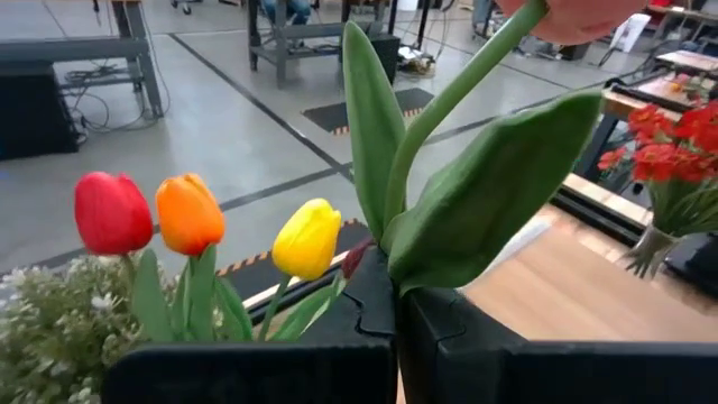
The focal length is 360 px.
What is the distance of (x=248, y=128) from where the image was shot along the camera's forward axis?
8.908ft

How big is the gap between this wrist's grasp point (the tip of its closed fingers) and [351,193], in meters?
2.095

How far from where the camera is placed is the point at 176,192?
7.45 inches

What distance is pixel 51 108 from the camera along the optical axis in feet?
6.715

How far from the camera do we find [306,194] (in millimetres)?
2138

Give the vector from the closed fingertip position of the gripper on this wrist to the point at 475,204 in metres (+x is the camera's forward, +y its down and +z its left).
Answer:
(-0.030, -0.019, -0.015)

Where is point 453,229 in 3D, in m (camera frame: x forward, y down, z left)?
(0.083, 0.006, -0.021)

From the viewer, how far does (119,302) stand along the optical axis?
25.2 cm

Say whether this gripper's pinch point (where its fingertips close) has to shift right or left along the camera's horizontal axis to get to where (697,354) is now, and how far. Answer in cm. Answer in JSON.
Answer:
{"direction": "right", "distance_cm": 2.2}

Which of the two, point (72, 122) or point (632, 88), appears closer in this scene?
point (632, 88)

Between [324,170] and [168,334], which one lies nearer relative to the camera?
[168,334]

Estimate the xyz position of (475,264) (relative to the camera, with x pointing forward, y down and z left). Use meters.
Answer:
(0.087, 0.014, -0.027)

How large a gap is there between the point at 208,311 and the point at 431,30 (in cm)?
548.5

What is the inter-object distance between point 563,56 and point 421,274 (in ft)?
21.447

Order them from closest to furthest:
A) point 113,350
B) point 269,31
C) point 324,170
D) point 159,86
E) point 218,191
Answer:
point 113,350 → point 218,191 → point 324,170 → point 159,86 → point 269,31

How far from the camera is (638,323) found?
360mm

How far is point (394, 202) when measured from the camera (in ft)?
0.349

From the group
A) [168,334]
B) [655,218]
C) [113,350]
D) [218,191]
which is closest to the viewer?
[168,334]

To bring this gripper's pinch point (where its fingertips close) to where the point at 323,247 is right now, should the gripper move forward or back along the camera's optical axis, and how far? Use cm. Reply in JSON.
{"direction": "forward", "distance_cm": 8.5}

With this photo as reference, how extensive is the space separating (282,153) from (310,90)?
122.8 centimetres

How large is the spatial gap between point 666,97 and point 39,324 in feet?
6.841

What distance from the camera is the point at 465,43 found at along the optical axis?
5.250 meters

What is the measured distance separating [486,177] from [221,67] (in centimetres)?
411.1

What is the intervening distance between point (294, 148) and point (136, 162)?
985 mm

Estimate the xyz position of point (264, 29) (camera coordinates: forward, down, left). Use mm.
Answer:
(3624, -1758, 973)

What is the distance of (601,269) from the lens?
1.373ft

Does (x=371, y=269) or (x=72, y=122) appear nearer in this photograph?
(x=371, y=269)
